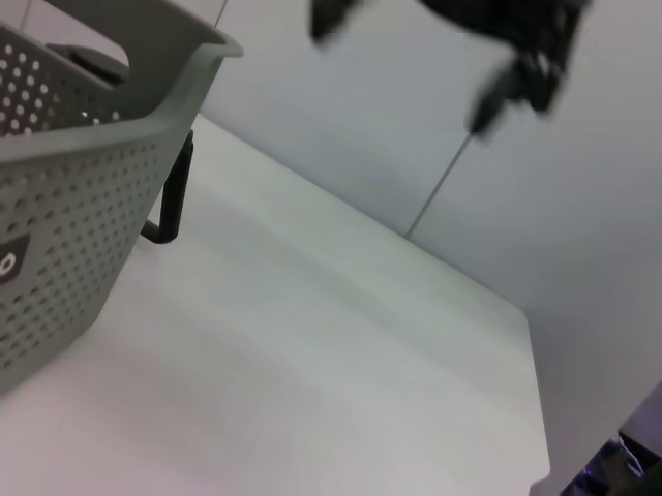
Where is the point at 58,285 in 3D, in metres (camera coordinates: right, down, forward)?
(-0.120, 0.015, 0.288)

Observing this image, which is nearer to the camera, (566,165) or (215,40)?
(215,40)

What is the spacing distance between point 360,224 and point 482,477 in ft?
1.48

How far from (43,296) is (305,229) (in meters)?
0.46

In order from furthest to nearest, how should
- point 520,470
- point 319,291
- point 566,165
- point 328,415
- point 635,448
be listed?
1. point 635,448
2. point 566,165
3. point 319,291
4. point 520,470
5. point 328,415

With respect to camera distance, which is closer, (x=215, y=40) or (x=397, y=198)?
(x=215, y=40)

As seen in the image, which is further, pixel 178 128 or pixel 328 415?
pixel 328 415

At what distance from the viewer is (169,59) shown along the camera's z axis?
0.37 metres

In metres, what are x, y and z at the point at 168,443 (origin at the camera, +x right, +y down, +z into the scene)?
(-0.083, 0.102, 0.337)

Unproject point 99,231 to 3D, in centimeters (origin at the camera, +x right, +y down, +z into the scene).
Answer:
(-10.5, -1.0, 29.8)

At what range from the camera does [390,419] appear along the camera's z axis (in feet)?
1.54

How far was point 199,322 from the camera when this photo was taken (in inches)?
17.69

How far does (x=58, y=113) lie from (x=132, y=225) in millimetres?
110

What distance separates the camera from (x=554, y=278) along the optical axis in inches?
34.45

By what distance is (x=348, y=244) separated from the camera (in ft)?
2.50

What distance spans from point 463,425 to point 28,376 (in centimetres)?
33.7

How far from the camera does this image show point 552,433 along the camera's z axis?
3.069ft

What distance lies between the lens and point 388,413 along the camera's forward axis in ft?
1.55

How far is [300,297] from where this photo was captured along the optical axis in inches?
22.43

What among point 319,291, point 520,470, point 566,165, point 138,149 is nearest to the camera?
point 138,149

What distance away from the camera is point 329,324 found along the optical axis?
55.0 centimetres

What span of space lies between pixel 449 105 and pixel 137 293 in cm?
56.1

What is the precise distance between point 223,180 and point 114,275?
15.26 inches
